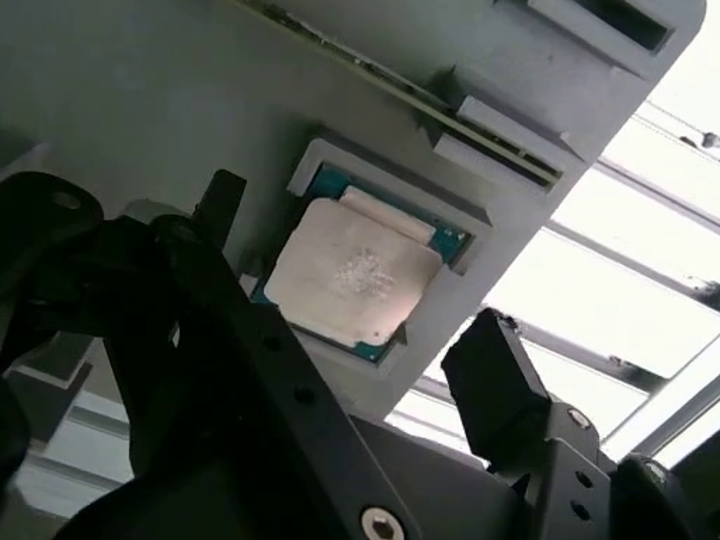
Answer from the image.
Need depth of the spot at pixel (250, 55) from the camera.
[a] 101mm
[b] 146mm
b
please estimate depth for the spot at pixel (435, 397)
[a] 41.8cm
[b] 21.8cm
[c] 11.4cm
b
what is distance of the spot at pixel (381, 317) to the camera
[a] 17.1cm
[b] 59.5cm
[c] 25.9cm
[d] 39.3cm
a
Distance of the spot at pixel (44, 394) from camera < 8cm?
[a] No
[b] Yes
a
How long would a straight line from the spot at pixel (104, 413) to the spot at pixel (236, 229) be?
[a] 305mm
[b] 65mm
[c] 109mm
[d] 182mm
c
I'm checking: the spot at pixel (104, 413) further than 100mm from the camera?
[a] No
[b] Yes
b
